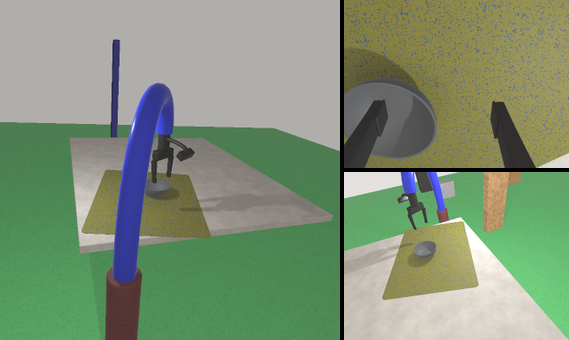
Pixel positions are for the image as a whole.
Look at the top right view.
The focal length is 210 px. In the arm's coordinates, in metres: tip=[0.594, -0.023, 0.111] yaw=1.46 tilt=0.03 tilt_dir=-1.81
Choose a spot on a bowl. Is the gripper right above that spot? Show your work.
Bowl: at (403, 113)
Where the gripper would land: (447, 46)
Offset right in the image ≈ -0.065 m
Offset up in the image ≈ -0.105 m
Image right, in the arm's axes = (cos(yaw), sin(yaw)) = (cos(1.46), sin(1.46)) = (0.111, 0.994)
Image up, in the arm's axes = (-sin(yaw), cos(yaw)) = (-0.994, 0.111)
Move = offset right × image right + offset up × image up = -0.065 × (0.111, 0.994) + (-0.105) × (-0.994, 0.111) = (0.097, -0.076) m
Target = tip + move = (0.594, -0.023) + (0.097, -0.076) = (0.691, -0.099) m
Distance to move = √(0.097² + (-0.076)²) = 0.123 m
Lined up (within 0.02 m)? 0.123 ≥ 0.02, so no
